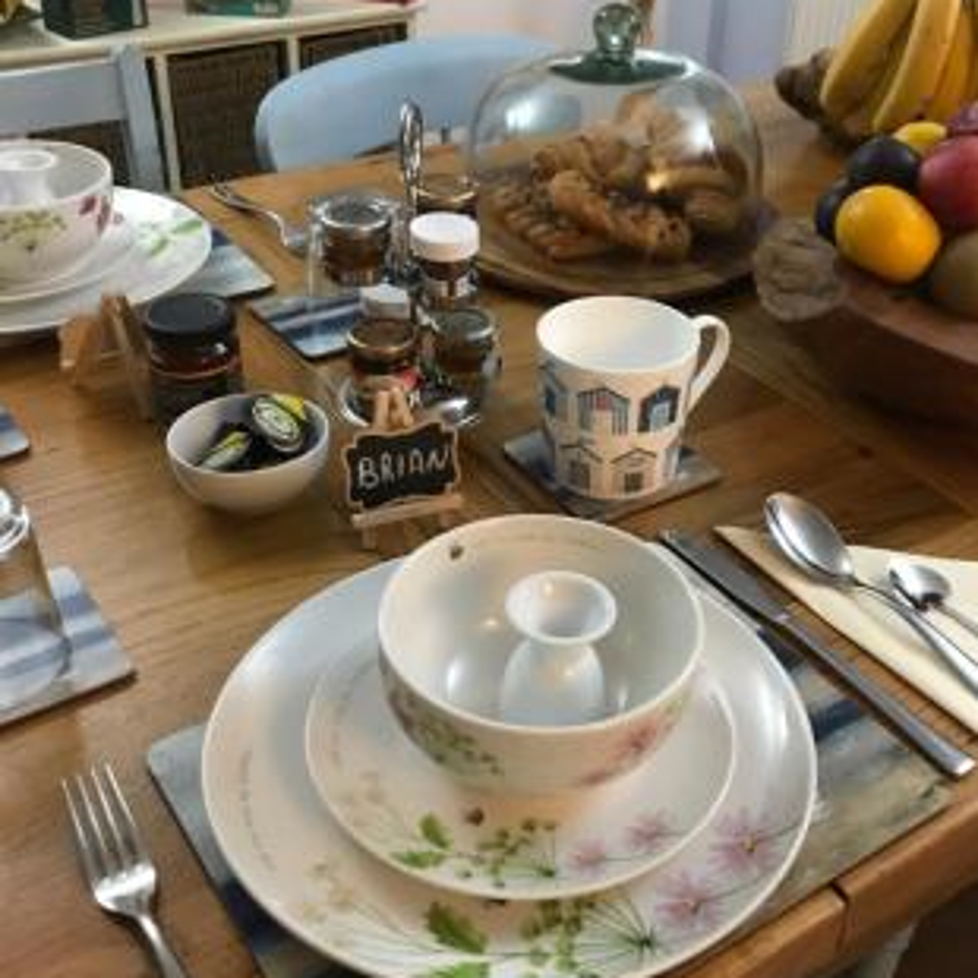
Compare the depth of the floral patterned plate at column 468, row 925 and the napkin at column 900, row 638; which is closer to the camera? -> The floral patterned plate.
